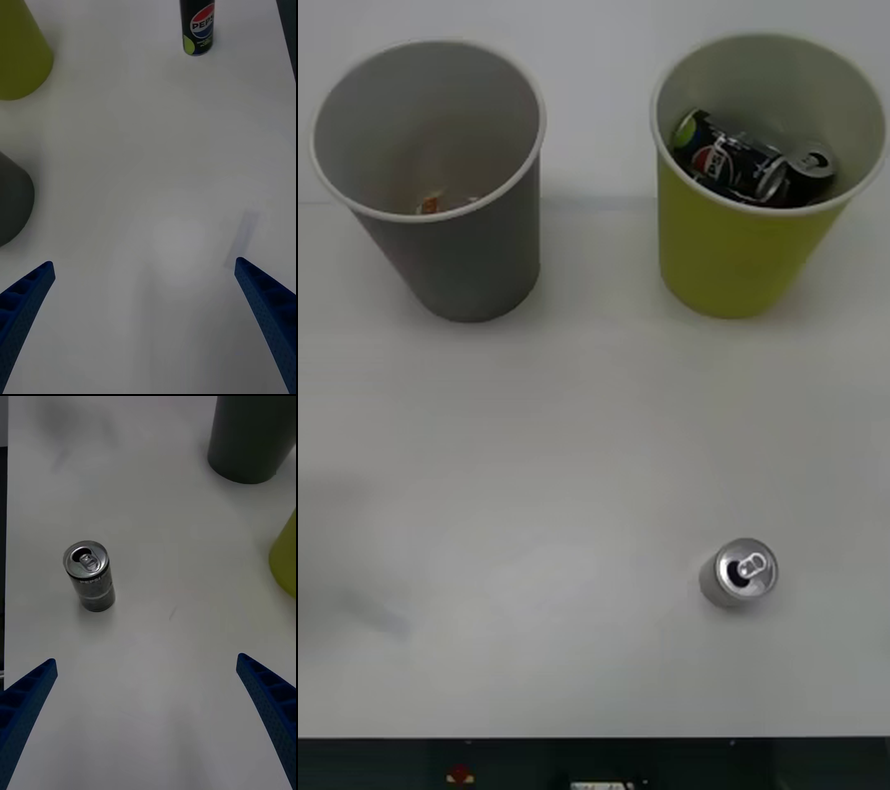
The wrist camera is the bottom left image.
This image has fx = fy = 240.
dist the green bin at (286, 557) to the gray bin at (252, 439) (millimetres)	230
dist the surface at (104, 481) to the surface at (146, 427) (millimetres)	216
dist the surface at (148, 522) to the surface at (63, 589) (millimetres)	195
